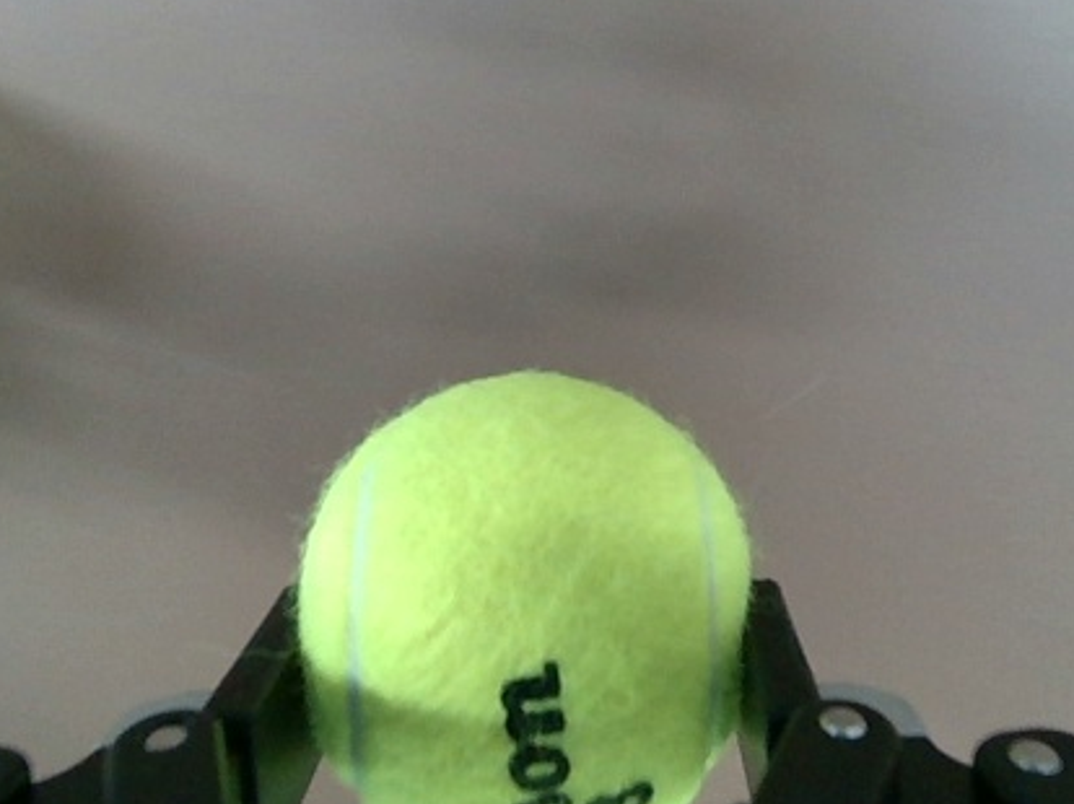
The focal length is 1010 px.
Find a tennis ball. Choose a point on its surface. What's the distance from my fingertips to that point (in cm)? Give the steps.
Where the fingertips would meet: pixel (531, 623), depth ≈ 16.4 cm
Tennis ball: pixel (525, 579), depth ≈ 12.5 cm
Forward = object depth − fingertip depth = 12.5 − 16.4 = -3.9 cm
Right of the fingertips ≈ 0.2 cm
Down from the fingertips ≈ -2.0 cm
Total distance = √(forward² + right² + down²) = √((-3.9)² + 0.2² + (-2.0)²) = 4.4 cm
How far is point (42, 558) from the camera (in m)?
0.506
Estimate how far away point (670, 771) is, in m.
0.130
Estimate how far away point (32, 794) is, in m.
0.107
